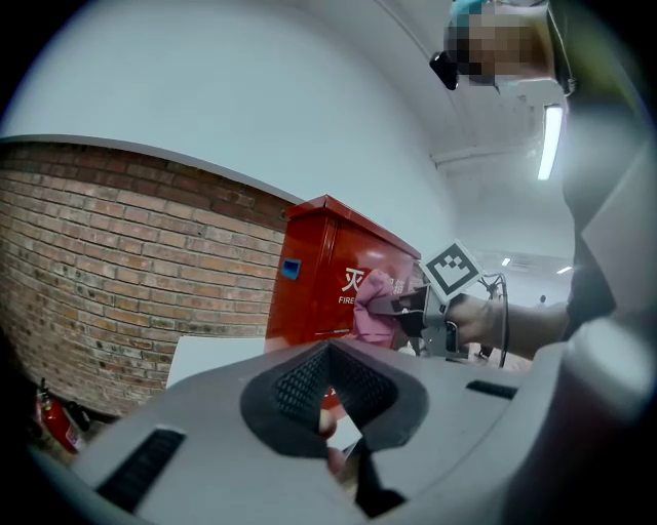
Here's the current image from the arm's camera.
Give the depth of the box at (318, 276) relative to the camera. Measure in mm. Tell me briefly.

Its depth is about 242 millimeters.

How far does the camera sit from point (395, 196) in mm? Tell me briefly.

Maybe 1081 millimeters.

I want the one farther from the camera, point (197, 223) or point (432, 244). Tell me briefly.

Point (432, 244) is further.

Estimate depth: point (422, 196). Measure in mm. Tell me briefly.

1395 millimeters, roughly.

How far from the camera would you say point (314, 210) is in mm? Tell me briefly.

That's 252 millimeters.

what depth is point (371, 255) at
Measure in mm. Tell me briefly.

About 305 millimeters.

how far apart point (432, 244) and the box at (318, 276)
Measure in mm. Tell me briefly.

roughly 1917 millimeters

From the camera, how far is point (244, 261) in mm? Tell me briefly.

634 millimeters or so.

